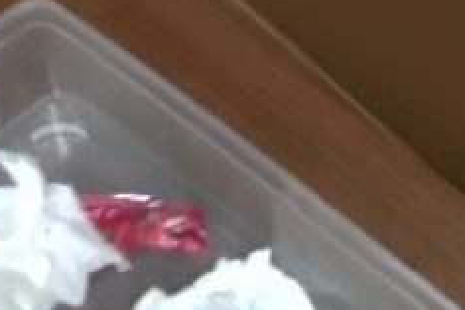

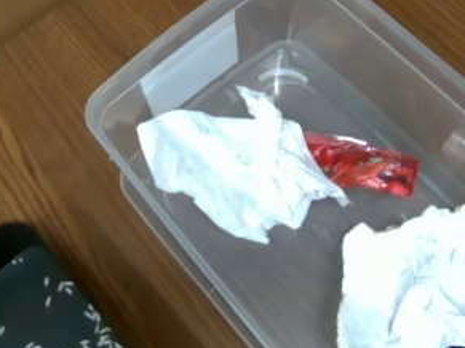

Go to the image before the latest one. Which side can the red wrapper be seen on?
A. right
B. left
B. left
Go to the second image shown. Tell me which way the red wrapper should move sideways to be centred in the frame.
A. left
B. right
A. left
